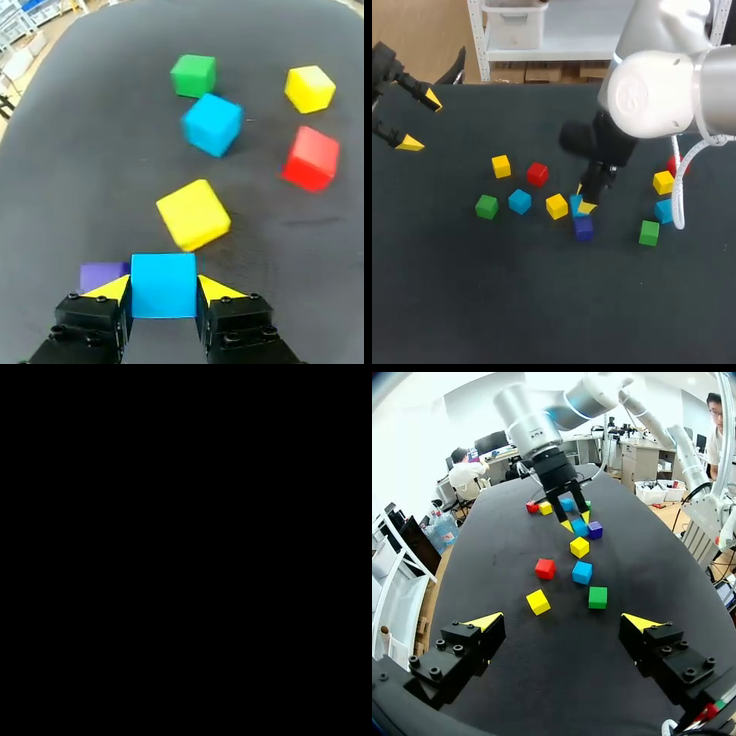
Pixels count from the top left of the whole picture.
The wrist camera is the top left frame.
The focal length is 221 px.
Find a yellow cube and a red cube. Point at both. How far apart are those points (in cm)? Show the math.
Yellow cube: pixel (195, 214), depth: about 12.1 cm
Red cube: pixel (310, 159), depth: about 11.7 cm
Gap in the image plane: about 8.2 cm
Depth gap = 12.1 - 11.7 = 0.4 cm
Straight-line distance = sqrt(gap in the image plane^2 + depth gap^2) = sqrt(8.2^2 + 0.4^2) = 8.2 cm
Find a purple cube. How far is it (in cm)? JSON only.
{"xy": [101, 273], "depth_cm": 12.0}
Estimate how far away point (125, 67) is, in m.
0.227
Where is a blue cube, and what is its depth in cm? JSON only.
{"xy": [162, 283], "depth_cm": 9.3}
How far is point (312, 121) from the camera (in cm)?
15.6
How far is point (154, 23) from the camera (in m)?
0.260
